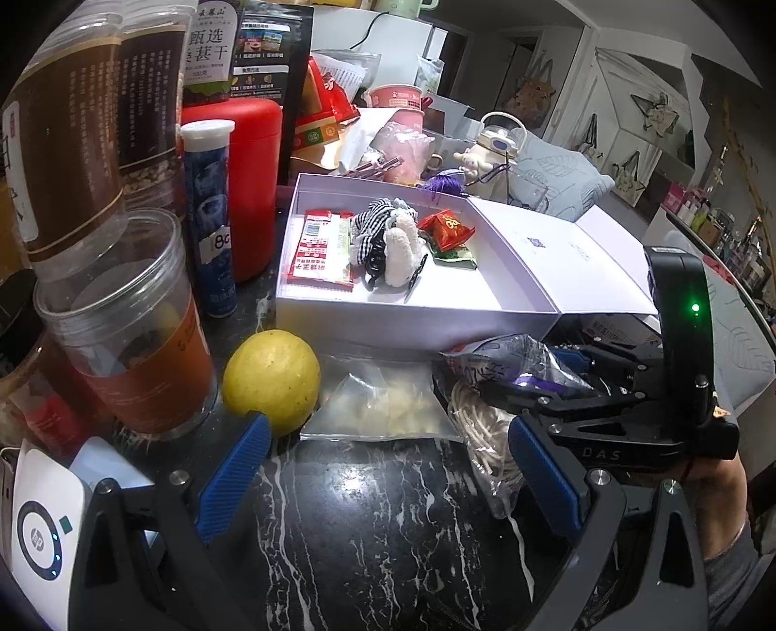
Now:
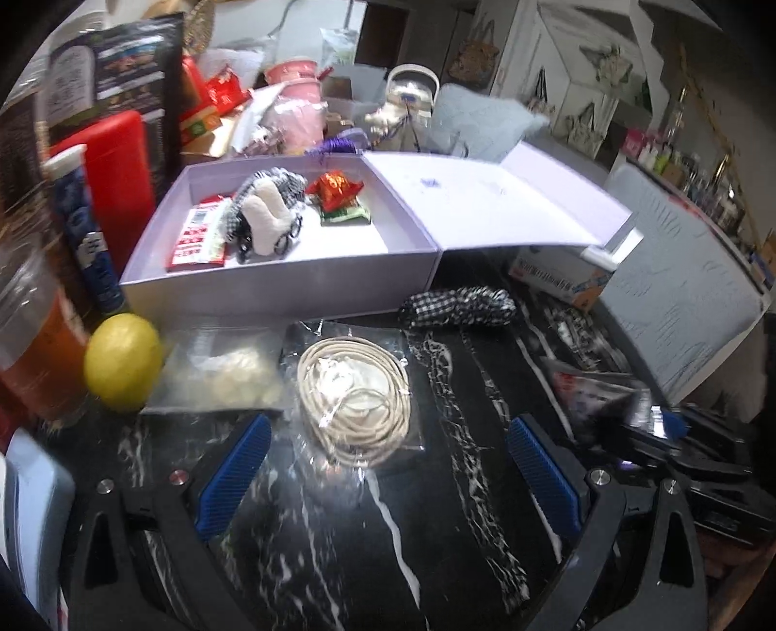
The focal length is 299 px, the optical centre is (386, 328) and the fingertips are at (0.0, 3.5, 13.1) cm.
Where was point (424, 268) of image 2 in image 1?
[541, 327]
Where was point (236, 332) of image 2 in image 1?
[385, 364]
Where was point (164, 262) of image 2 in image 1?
[287, 273]
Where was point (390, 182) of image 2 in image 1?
[503, 236]
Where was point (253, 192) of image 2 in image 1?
[393, 223]
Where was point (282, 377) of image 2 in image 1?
[440, 412]
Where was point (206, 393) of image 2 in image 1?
[374, 422]
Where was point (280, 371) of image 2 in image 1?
[438, 406]
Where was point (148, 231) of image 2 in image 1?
[285, 239]
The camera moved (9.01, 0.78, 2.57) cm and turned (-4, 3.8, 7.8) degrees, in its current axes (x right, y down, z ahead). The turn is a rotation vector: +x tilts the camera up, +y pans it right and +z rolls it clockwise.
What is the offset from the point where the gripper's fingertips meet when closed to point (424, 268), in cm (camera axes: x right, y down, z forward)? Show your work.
Match in image 1: (541, 327)
Lens distortion: too large to triangulate
Estimated depth ≈ 21.1 cm
Right of the camera = (x - centre x) * depth / focal length = (424 - 386) * 21.1 / 299 = 2.7 cm
Down from the camera = (y - centre y) * depth / focal length = (268 - 328) * 21.1 / 299 = -4.2 cm
From the fingertips = (right, down, depth) - fingertips = (2.7, -4.2, 21.1) - (0.0, 3.5, 13.1) = (2.7, -7.7, 8.0) cm
If I closed now, would that point be between the fingertips? no
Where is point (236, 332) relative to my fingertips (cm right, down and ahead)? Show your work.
Match in image 1: (385, 364)
Lens distortion: too large to triangulate
Estimated depth ≈ 16.9 cm
Right of the camera ≈ -9.3 cm
Down from the camera ≈ 0.3 cm
From the fingertips = (right, down, depth) - fingertips = (-9.3, 0.3, 16.9) - (0.0, 3.5, 13.1) = (-9.3, -3.2, 3.8) cm
If I closed now, would that point be between the fingertips? no
